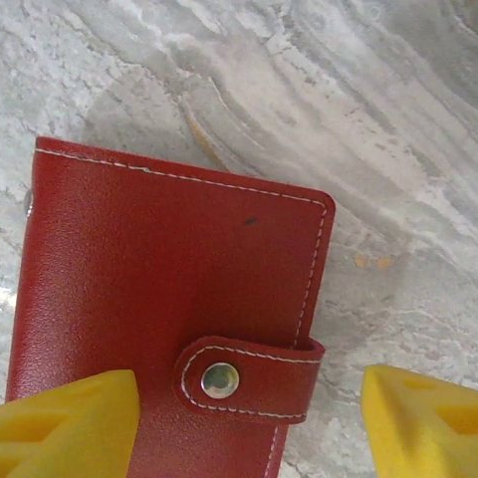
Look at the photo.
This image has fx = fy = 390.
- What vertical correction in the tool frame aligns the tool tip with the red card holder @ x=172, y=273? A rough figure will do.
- up by 23 millimetres
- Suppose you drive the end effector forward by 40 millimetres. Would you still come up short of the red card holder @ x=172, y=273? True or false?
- false
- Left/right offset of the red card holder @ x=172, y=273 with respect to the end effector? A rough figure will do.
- left by 19 millimetres
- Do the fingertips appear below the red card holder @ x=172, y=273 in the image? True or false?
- true
